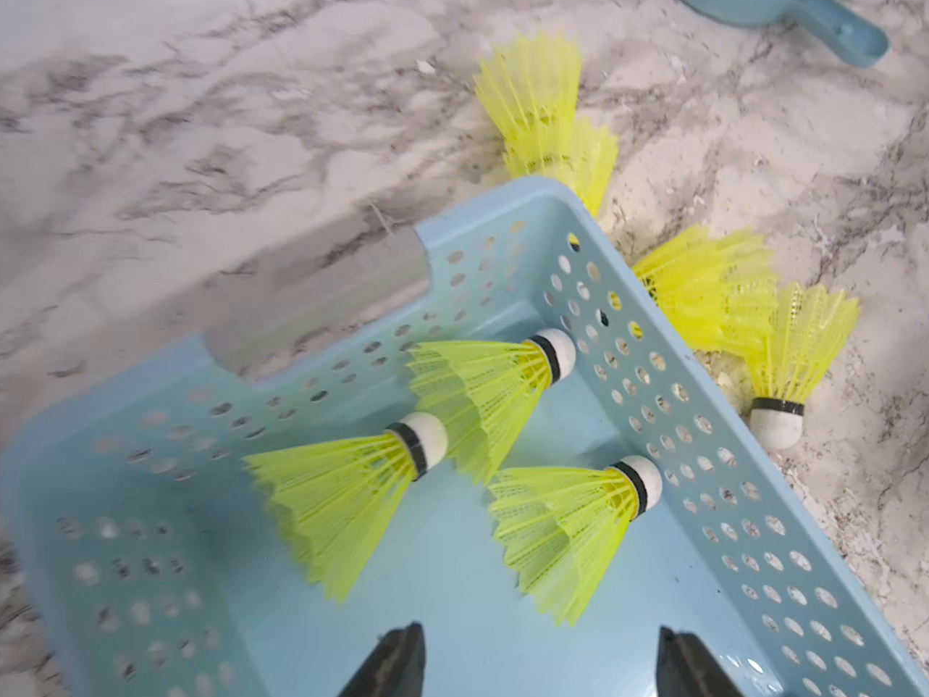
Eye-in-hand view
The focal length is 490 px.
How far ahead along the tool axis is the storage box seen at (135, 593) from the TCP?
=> approximately 2.0 inches
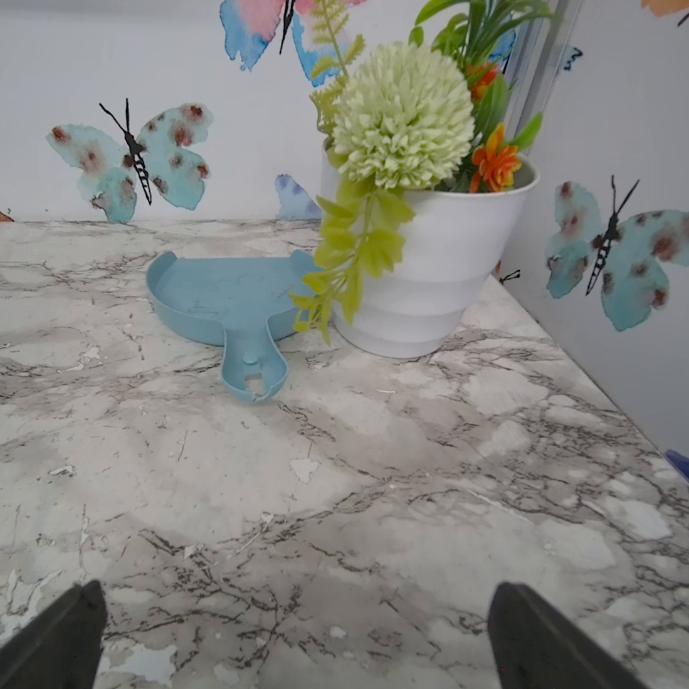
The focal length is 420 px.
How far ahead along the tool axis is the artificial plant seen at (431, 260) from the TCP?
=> approximately 6.7 inches
